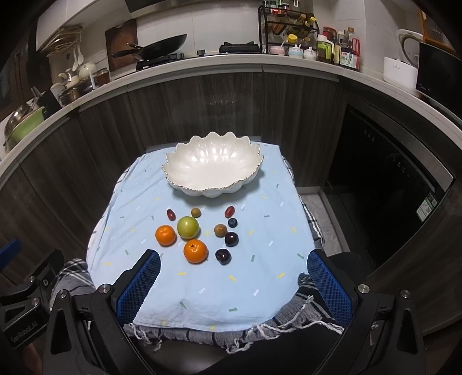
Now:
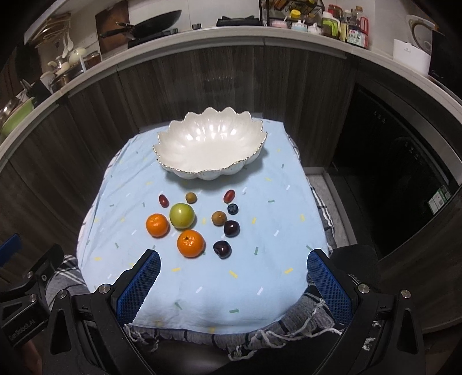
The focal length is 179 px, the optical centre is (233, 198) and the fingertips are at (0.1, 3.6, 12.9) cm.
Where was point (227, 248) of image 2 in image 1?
[227, 255]
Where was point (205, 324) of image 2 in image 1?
[206, 322]
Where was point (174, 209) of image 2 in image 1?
[181, 221]
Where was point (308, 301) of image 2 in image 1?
[298, 299]
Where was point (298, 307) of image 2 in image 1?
[290, 305]
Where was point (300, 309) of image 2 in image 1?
[291, 306]
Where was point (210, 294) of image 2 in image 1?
[212, 294]
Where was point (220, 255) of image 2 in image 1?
[221, 261]
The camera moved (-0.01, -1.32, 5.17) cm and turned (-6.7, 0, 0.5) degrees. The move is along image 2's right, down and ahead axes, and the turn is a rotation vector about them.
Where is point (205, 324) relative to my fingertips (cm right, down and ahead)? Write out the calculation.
Same point in image 1: (206, 322)
Lens distortion: large, but it has little effect on this depth
With the camera's turn undone = (206, 322) rotated by (6.7, 0, -0.5) degrees = (209, 293)
Disparity in y = 293 - 324 = -31 px
Pixels from centre = 293 - 198 = 95 px
Depth = (focal length * move down - pixels from centre * move ahead) / disparity = (179 * (-1.32) - 95 * 5.17) / (-31) = (-236.28 - 491.15) / (-31) = -727.43 / (-31) = 23.5 cm
Right of the camera: about -4.6 cm
Down from the camera: about 20.6 cm
From the fingertips = (right, down, depth) - fingertips = (-4.6, 20.6, 23.5) - (0.1, 3.6, 12.9) = (-4.7, 17.0, 10.6) cm
Between the fingers? no
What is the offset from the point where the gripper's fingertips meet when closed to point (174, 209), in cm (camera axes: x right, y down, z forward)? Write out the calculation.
Same point in image 1: (181, 221)
Lens distortion: small
With the camera's turn undone = (181, 221) rotated by (6.7, 0, -0.5) degrees = (182, 200)
Disparity in y = 200 - 209 = -9 px, too small to triangulate
Depth by eye: about 31.7 cm
Right of the camera: about -10.9 cm
Down from the camera: about 2.1 cm
From the fingertips = (right, down, depth) - fingertips = (-10.9, 2.1, 31.7) - (0.1, 3.6, 12.9) = (-11.0, -1.5, 18.8) cm
Between the fingers? no
